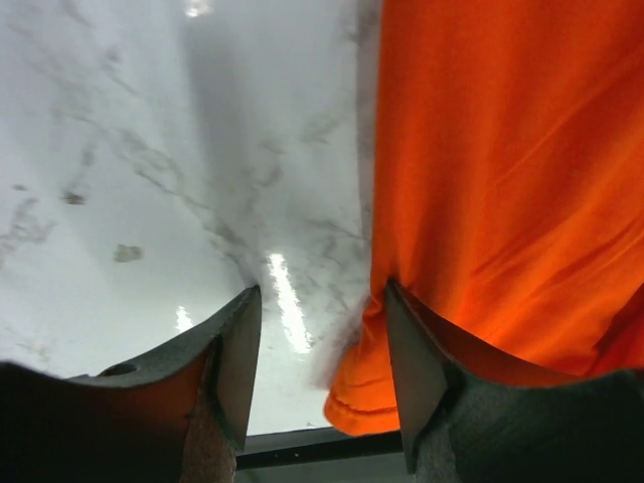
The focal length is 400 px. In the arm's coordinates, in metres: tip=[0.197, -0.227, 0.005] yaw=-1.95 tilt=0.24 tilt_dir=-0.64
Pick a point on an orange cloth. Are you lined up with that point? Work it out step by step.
Orange cloth: at (508, 213)
Where the gripper would land: (323, 289)
Offset right in the picture ~ 0.063 m
Offset up in the picture ~ 0.034 m
Picture right, in the arm's axes = (cos(yaw), sin(yaw)) = (cos(-1.95), sin(-1.95)) = (-0.370, -0.929)
Picture up, in the arm's axes = (-sin(yaw), cos(yaw)) = (0.929, -0.370)
Move = offset right * picture right + offset up * picture up = 0.063 * (-0.370, -0.929) + 0.034 * (0.929, -0.370) = (0.008, -0.071) m
New position = tip + move = (0.197, -0.227) + (0.008, -0.071) = (0.205, -0.298) m
Distance to move = sqrt(0.008**2 + (-0.071)**2) = 0.071 m
Lined up (within 0.02 m)? 0.071 >= 0.02, so no
